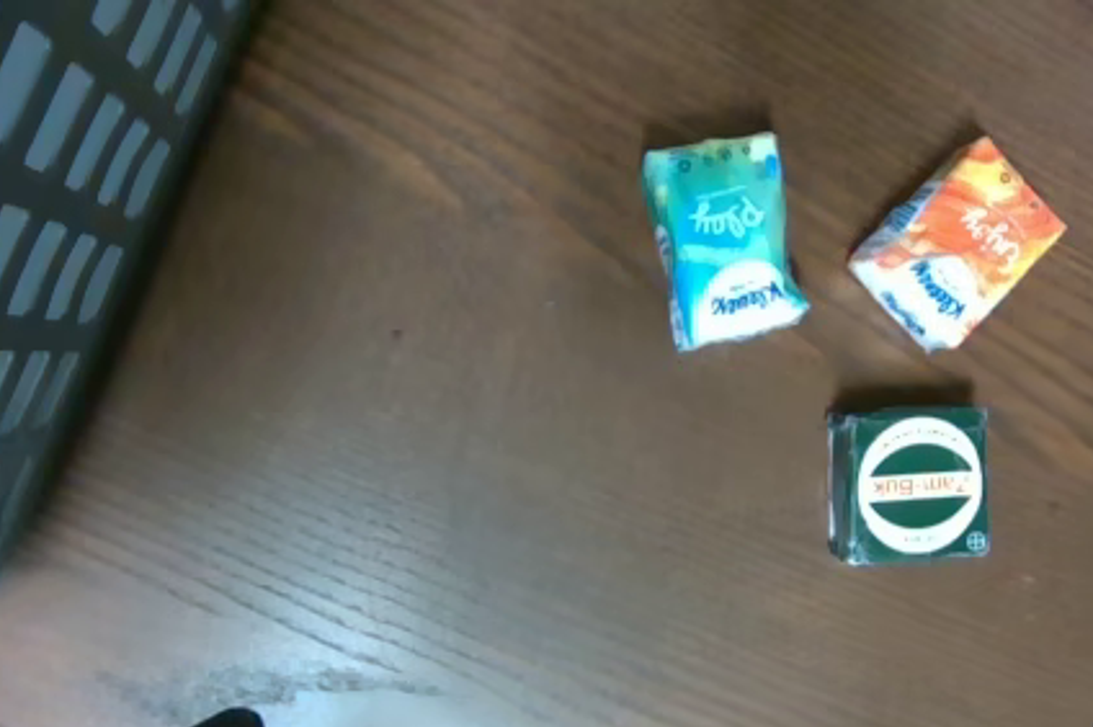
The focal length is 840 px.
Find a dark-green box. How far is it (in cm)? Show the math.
Pixel: (906, 452)
Edge pixels: (832, 487), (987, 483)
Size in the image = √((987 − 832)² + (487 − 483)²) = 155 px
Physical size ≈ 6.5 cm
Distance from the camera = focal length × physical size ÷ size in the image = 840 × 6.5 ÷ 155 = 35.2 cm
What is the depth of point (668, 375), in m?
0.347
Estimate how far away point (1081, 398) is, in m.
0.382
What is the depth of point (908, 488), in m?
0.342
